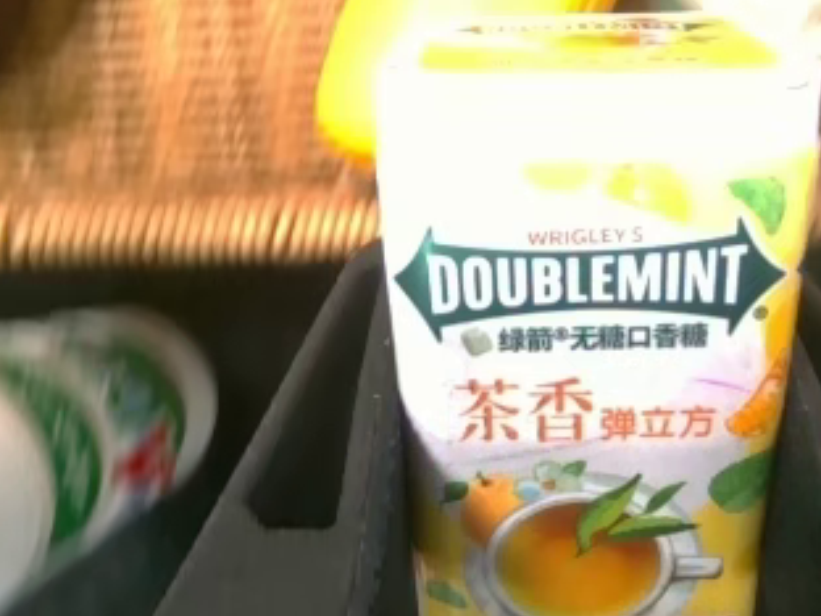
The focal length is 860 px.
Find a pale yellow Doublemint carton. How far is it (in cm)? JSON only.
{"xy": [598, 138], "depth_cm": 7.6}
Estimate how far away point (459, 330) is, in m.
0.084
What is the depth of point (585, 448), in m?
0.089
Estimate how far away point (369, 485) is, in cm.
8.1
